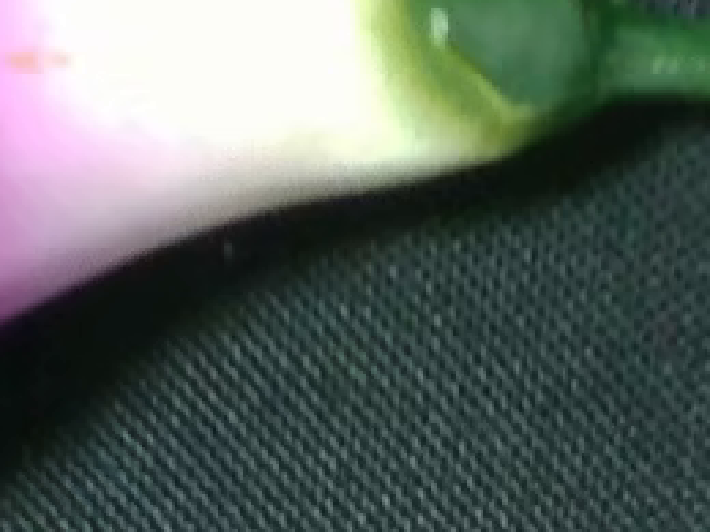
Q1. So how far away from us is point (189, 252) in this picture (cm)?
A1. 18.6 cm.

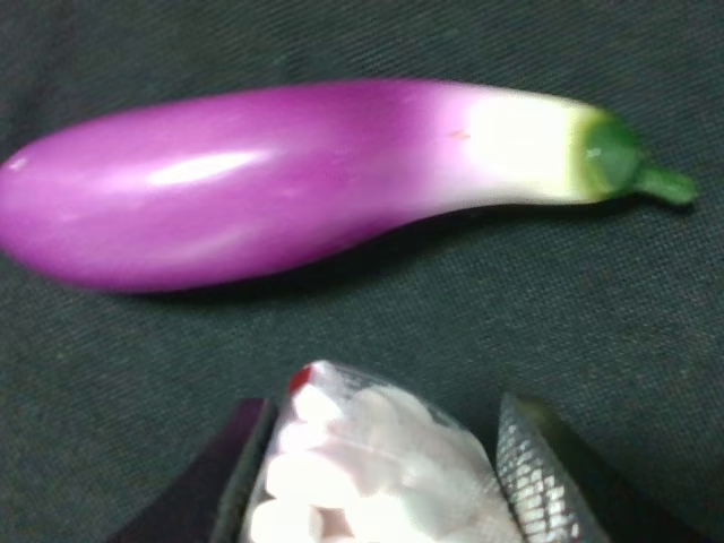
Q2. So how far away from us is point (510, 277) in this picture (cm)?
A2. 21.8 cm.

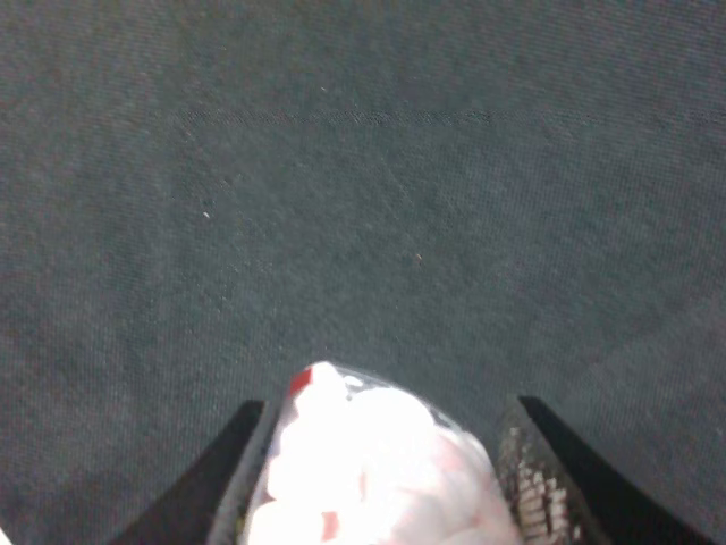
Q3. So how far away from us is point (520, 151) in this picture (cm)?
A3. 28.5 cm.

